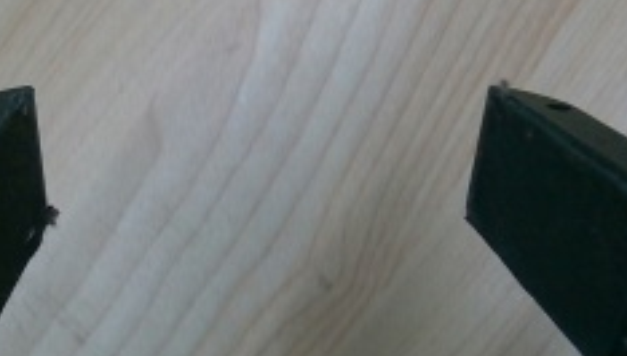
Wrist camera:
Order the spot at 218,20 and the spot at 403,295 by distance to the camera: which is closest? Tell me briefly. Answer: The spot at 403,295 is nearer the lens.
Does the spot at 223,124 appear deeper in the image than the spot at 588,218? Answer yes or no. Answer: Yes
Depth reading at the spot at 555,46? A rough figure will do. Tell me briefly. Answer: It's 16 cm away.
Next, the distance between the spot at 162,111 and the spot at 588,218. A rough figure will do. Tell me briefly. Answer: Roughly 12 cm.
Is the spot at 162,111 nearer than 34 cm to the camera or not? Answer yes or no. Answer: Yes
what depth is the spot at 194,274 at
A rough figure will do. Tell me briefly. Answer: Roughly 15 cm.
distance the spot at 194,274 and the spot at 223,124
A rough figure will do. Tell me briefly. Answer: 4 cm
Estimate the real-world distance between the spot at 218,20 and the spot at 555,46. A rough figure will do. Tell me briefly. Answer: Approximately 9 cm.
